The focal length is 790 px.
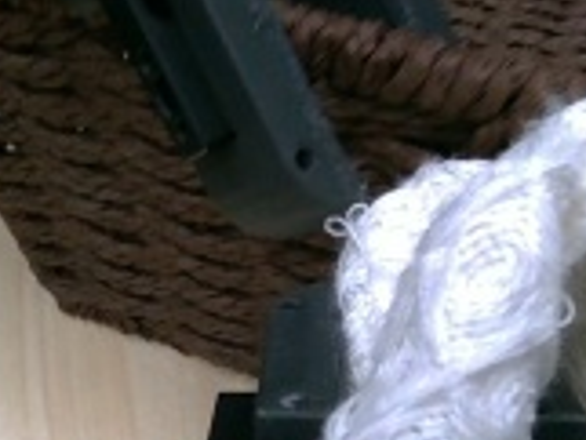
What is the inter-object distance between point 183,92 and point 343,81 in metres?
0.023

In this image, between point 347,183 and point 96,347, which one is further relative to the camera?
point 96,347

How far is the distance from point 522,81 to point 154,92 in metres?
0.050

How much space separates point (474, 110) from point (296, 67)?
0.083ft

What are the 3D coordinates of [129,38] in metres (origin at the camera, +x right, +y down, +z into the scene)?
(-0.022, -0.024, 0.109)

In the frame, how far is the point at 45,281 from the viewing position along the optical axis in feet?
0.726

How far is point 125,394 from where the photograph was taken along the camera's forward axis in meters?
0.212

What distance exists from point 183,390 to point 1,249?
79 millimetres

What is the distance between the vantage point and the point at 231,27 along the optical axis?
0.340ft

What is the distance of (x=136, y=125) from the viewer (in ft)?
0.491

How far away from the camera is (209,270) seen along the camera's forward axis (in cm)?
17.8

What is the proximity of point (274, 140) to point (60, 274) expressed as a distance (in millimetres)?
130

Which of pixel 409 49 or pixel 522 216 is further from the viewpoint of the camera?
pixel 409 49

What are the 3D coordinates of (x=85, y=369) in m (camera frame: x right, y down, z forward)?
(-0.057, 0.042, 0.218)

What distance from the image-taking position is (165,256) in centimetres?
18.4

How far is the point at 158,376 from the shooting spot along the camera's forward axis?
21.6 cm

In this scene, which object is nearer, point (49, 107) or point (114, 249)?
point (49, 107)

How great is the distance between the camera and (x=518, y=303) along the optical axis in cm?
6.5

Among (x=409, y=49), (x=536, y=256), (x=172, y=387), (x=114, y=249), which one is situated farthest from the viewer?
(x=172, y=387)

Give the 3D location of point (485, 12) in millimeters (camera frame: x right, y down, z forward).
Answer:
(74, -79, 308)

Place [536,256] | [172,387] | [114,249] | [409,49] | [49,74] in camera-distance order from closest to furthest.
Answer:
1. [536,256]
2. [409,49]
3. [49,74]
4. [114,249]
5. [172,387]

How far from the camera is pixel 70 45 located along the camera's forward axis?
0.140m
